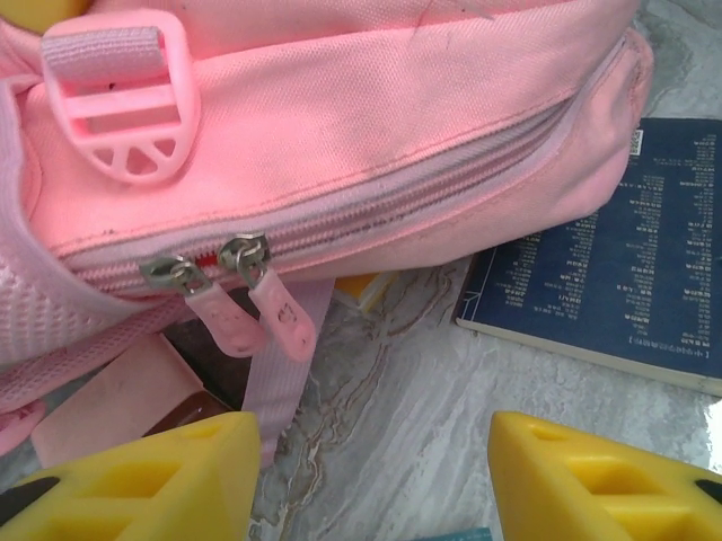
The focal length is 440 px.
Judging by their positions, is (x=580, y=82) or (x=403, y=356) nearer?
(x=580, y=82)

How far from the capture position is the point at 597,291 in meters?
0.239

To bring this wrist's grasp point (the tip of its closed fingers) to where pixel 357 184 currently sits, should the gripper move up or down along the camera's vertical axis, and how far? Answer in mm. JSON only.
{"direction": "up", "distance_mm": 58}

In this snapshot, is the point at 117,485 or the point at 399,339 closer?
the point at 117,485

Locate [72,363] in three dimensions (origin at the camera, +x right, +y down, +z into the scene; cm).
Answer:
(-10.7, 3.4, 15.9)

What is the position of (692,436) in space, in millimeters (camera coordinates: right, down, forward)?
(150, 77, 202)

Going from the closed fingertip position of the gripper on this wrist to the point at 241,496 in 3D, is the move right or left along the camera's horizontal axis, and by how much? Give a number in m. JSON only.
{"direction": "left", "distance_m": 0.025}

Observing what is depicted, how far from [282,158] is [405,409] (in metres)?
0.163

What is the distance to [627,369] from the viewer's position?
22.0cm

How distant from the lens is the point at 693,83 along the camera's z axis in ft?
1.105

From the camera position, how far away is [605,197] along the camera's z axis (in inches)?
7.08

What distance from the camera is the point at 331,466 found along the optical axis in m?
0.226

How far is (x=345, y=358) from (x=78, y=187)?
0.173 m

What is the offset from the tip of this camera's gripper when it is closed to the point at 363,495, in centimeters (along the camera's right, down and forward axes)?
(-0.3, 7.4, 12.2)

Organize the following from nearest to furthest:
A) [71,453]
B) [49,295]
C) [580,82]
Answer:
1. [49,295]
2. [580,82]
3. [71,453]

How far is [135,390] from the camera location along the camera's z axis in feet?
0.689

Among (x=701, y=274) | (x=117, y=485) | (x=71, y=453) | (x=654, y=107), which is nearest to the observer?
(x=117, y=485)

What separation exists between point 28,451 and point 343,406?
0.194 m

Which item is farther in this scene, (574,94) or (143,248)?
(574,94)

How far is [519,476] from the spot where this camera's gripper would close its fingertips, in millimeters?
30

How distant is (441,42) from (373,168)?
3.7 cm

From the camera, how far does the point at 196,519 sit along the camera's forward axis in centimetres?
6.4

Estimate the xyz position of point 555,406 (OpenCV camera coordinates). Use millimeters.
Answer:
(95, 68, 222)

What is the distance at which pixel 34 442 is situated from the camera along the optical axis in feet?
0.670

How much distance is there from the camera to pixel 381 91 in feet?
0.381

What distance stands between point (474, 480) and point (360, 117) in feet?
0.577

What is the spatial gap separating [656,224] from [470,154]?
0.191m
